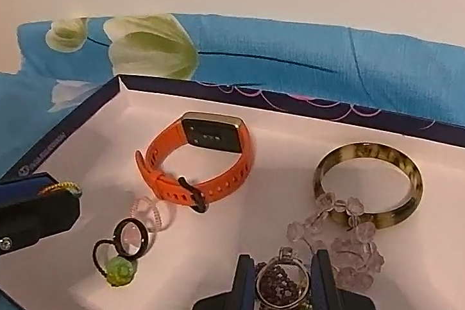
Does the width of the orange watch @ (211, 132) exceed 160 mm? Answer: nope
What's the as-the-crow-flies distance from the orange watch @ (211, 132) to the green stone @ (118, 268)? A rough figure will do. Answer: 0.10 m
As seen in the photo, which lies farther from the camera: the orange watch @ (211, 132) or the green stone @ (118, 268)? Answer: the orange watch
